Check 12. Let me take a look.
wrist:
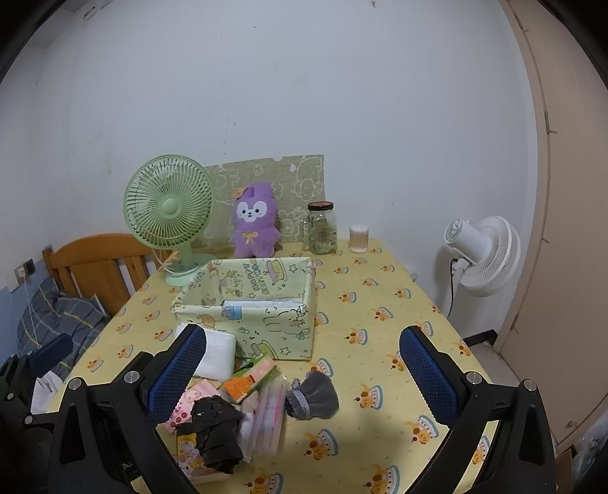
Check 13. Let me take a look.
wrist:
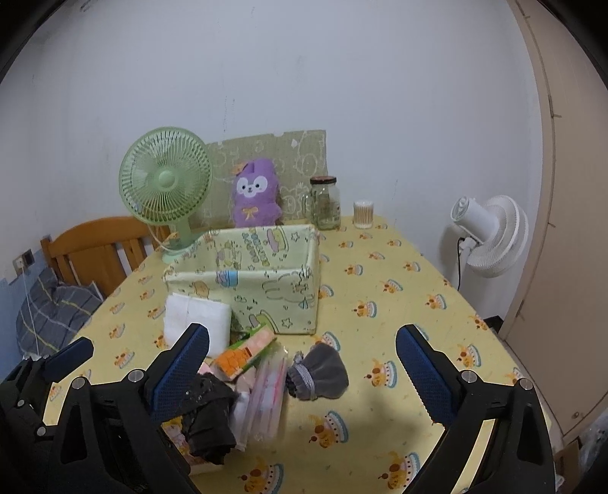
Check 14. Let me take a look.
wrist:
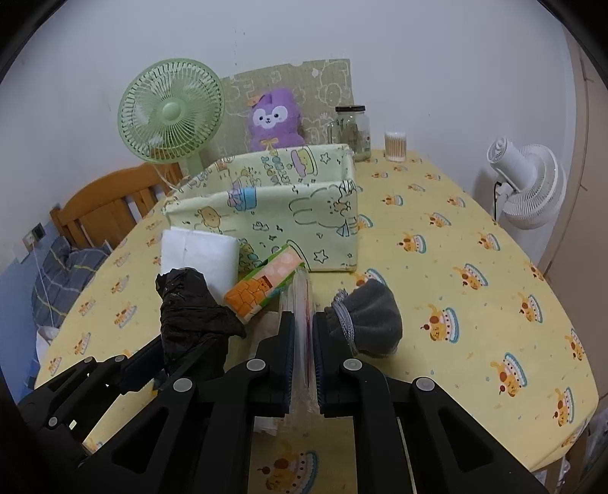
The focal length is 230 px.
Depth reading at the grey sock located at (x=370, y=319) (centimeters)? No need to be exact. 15
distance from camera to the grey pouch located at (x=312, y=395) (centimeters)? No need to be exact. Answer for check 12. 23
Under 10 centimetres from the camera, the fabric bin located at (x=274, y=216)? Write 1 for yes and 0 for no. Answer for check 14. 0
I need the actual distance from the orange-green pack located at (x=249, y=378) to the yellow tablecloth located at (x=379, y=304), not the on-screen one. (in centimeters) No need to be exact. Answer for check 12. 29
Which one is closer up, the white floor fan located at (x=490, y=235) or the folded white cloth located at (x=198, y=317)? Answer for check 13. folded white cloth
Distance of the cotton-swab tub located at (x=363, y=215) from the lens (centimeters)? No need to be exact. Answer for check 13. 62
